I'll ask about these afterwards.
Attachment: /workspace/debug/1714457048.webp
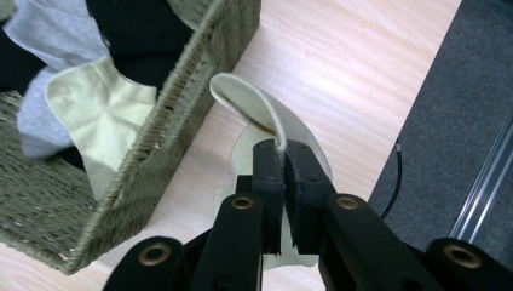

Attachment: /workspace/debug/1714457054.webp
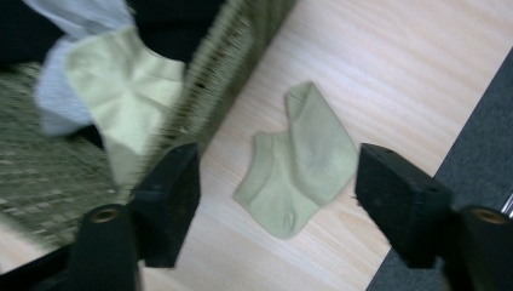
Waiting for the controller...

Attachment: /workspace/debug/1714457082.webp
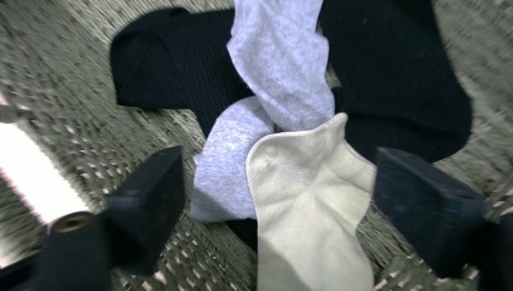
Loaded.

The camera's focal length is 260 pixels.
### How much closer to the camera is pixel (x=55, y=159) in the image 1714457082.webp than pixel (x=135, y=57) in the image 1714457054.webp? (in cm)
8

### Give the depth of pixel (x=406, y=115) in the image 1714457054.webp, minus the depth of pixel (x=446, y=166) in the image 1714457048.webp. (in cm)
-70

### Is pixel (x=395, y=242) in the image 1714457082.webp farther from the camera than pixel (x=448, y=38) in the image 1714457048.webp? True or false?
false

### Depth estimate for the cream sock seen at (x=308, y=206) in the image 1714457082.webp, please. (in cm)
17

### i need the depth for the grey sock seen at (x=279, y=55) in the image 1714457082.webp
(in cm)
16

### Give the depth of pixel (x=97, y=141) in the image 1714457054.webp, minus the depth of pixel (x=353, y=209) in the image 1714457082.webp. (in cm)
7

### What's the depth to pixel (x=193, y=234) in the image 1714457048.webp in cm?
27

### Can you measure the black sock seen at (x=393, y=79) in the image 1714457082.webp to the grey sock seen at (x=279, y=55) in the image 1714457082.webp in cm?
8

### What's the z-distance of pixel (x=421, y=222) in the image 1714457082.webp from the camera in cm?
7

